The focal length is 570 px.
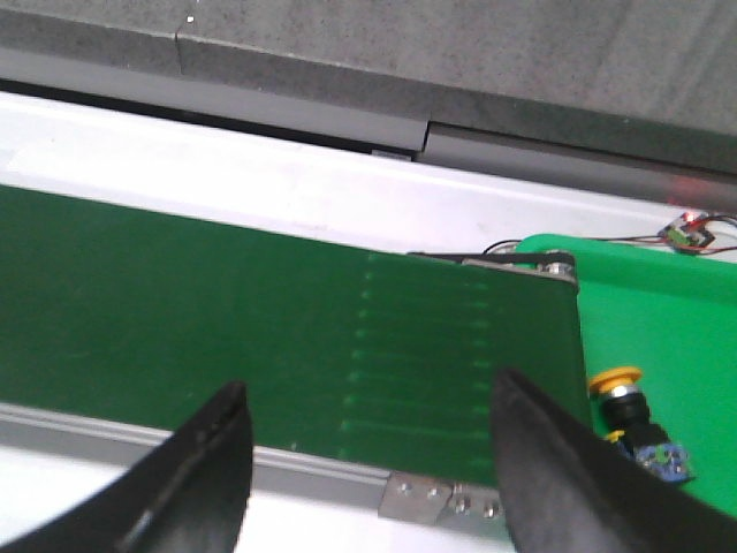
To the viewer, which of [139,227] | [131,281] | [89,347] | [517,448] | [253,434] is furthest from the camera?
[139,227]

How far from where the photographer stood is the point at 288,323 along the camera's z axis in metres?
0.338

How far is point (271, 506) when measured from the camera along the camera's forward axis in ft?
1.113

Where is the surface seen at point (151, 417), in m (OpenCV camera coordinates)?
(-0.110, 0.080, 0.295)

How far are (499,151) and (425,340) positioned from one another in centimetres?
26.1

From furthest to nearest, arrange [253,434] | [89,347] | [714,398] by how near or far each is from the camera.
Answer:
1. [714,398]
2. [89,347]
3. [253,434]

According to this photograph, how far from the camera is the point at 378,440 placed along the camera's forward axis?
299mm

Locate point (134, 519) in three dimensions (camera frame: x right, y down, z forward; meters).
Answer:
(-0.027, 0.030, 0.068)

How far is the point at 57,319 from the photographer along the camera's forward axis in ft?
1.064

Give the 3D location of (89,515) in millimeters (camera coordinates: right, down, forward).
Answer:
(-33, 30, 69)

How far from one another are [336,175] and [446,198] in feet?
0.337

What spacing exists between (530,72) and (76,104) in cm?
42.3

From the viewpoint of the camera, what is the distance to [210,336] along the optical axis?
32.8cm

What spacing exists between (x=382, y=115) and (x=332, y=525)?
34.3 centimetres

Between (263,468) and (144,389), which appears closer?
(144,389)

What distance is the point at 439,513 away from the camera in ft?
1.047

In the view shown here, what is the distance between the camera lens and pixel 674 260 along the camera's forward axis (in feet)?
1.489

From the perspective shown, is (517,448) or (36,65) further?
(36,65)

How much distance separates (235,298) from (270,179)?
0.193 meters

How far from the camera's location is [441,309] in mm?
355

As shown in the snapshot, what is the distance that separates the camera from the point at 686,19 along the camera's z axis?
58.5 centimetres

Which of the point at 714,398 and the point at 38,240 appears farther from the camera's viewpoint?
the point at 714,398

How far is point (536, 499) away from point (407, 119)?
1.516 ft
